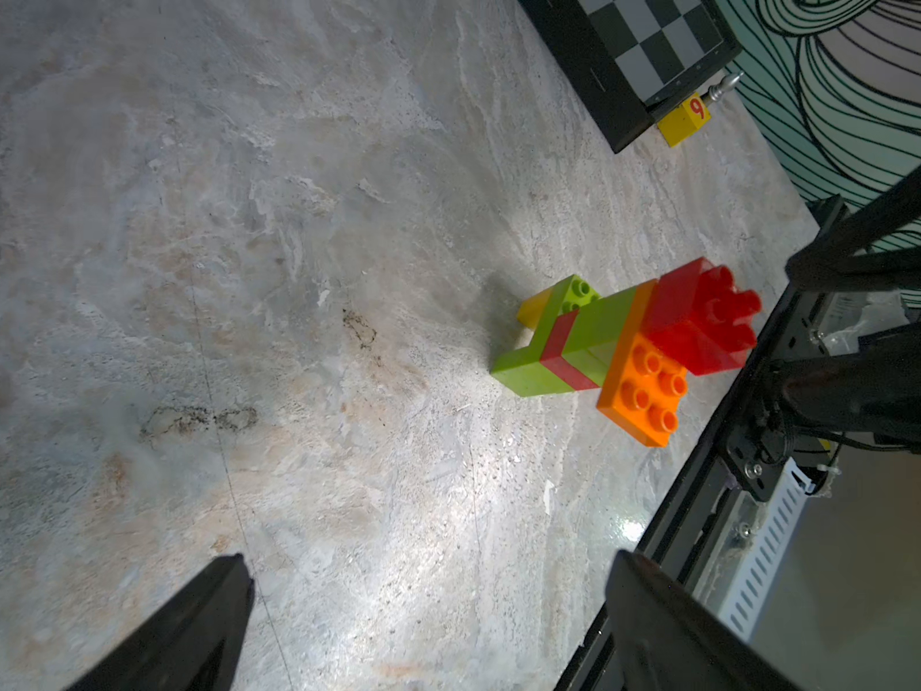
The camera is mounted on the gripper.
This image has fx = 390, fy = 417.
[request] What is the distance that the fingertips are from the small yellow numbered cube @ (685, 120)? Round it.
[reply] 18 in.
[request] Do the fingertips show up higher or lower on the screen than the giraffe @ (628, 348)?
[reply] Lower.
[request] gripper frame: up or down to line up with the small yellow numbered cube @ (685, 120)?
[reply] Up.
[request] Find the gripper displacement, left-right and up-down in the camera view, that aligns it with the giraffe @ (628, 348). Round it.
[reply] Right by 4 in and up by 0 in.
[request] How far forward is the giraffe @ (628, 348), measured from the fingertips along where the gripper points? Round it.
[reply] 4 in.
